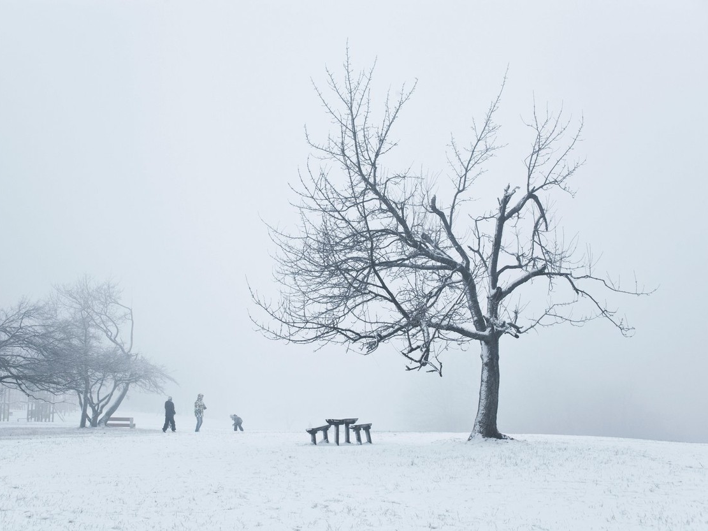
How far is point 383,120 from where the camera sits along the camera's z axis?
11.9m

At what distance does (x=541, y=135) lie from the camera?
17847mm

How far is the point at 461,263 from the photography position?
53.6 ft

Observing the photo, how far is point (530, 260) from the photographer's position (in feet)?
57.6

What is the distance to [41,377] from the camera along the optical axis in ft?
82.8

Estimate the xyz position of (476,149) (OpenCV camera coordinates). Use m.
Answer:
(4.25, -4.03, 18.08)

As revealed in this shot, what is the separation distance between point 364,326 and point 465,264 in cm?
432

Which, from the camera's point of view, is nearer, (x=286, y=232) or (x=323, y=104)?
(x=323, y=104)

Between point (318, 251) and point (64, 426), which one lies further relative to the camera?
point (64, 426)

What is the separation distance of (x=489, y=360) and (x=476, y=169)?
6689mm

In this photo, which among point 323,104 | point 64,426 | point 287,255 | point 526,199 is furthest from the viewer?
point 64,426

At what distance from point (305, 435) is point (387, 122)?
1456cm

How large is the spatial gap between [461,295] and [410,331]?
190cm

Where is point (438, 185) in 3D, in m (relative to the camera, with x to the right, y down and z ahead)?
(3.14, -2.97, 19.21)

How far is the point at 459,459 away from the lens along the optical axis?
12.0 metres

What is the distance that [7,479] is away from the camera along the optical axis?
9.89m

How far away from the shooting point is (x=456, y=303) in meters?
13.7

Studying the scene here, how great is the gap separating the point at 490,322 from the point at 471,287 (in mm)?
1412

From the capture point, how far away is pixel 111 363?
102 ft

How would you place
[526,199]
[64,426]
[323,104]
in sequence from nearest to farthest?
[323,104]
[526,199]
[64,426]

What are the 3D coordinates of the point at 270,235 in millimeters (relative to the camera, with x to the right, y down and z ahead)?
(-2255, -814, 13925)

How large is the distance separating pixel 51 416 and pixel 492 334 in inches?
1847
